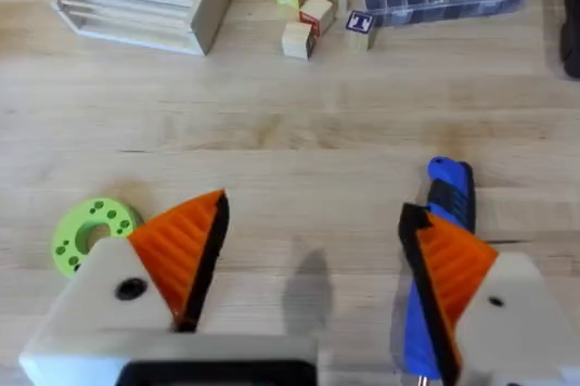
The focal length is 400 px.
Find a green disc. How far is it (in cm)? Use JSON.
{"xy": [103, 211], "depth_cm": 41.5}
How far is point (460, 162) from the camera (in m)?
0.39
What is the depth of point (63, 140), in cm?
47.1
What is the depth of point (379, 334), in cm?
37.5
